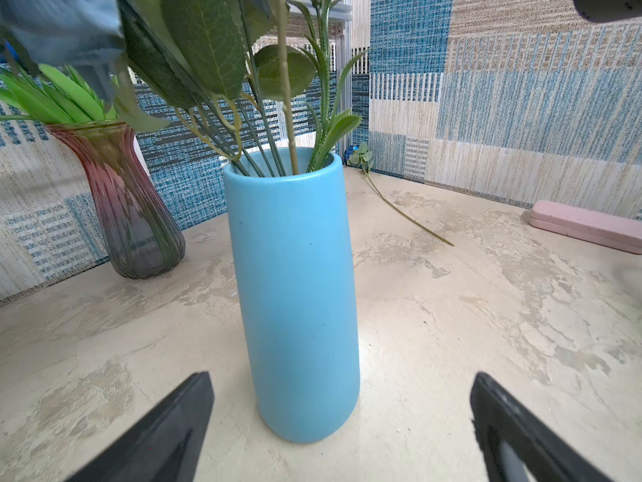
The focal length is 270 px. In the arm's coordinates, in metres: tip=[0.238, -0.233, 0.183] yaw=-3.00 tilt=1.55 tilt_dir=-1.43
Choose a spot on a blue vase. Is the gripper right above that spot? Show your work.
Blue vase: at (298, 292)
Going straight down, the gripper lands: below the picture
Gap right in the picture ~ -0.023 m
Gap up in the picture ~ 0.071 m
Picture right, in the arm's axes = (cos(yaw), sin(yaw)) = (cos(-3.00), sin(-3.00)) = (-0.990, -0.141)
Picture up, in the arm's axes = (-sin(yaw), cos(yaw)) = (0.141, -0.990)
Move = gap right * picture right + gap up * picture up = -0.023 * (-0.990, -0.141) + 0.071 * (0.141, -0.990) = (0.033, -0.067) m
New position = tip + move = (0.238, -0.233) + (0.033, -0.067) = (0.271, -0.300) m
Distance to move = sqrt(0.033**2 + (-0.067)**2) = 0.075 m
Lined up (within 0.02 m)? 0.075 >= 0.02, so no
